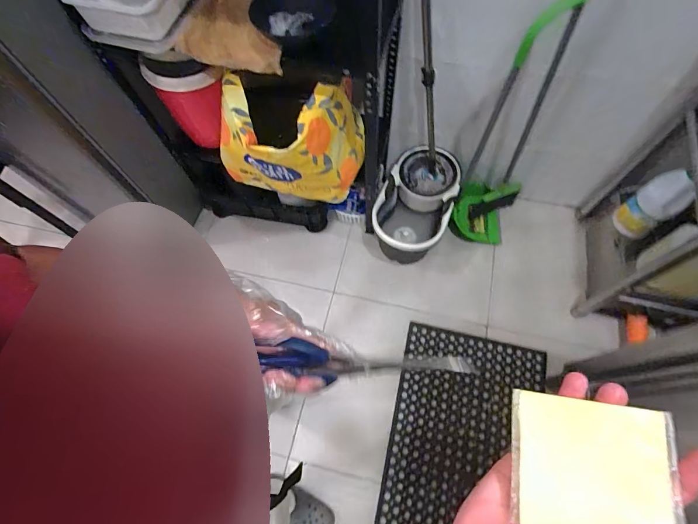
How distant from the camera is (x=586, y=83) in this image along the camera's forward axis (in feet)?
3.75

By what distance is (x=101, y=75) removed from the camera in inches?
39.47

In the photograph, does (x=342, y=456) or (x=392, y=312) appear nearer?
(x=342, y=456)

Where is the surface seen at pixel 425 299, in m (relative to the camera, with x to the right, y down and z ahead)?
(0.295, 0.146, 1.427)

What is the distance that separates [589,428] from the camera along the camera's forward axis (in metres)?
0.25

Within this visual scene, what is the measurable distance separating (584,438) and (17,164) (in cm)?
167.7

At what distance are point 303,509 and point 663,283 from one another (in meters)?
1.29

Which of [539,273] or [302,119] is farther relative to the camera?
[539,273]

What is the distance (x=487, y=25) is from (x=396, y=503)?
3.897 ft

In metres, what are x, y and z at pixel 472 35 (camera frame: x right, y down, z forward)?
(0.357, -0.657, 1.069)

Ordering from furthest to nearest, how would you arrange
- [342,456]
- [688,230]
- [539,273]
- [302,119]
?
[539,273]
[342,456]
[688,230]
[302,119]

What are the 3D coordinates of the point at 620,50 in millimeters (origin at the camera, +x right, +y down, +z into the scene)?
(764, -596, 1036)

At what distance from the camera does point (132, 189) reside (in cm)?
122.1

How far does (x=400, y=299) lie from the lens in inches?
56.79

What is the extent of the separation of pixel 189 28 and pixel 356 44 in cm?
37.7

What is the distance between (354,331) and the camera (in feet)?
4.56

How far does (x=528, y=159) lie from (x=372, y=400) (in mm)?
1101

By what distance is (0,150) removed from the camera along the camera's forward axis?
1196 mm

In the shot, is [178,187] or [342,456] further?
[178,187]

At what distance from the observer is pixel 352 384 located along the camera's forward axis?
1.35 m

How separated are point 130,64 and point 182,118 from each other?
0.19 m

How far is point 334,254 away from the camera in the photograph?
151.0 cm

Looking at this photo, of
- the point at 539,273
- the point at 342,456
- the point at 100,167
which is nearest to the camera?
the point at 100,167
